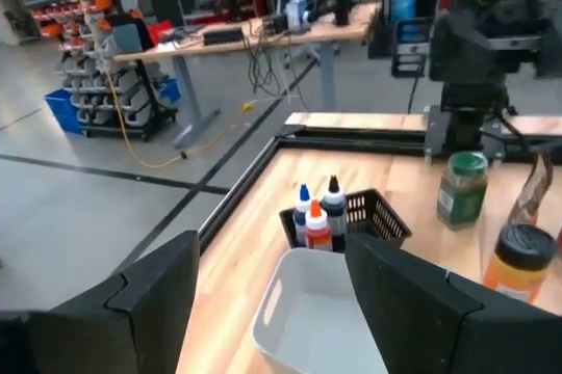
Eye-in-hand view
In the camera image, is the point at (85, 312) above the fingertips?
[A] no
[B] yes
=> A
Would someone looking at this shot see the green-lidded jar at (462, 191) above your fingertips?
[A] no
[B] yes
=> B
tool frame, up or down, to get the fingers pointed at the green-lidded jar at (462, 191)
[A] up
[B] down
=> B
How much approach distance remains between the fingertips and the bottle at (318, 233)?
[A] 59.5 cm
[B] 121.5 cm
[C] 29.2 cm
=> C
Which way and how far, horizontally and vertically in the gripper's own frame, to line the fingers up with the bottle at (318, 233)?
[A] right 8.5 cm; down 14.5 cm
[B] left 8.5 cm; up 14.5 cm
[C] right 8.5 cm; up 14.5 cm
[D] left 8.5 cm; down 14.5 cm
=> A
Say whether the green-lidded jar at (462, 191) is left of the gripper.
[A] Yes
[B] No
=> B
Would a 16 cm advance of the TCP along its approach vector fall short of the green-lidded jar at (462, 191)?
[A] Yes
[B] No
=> A
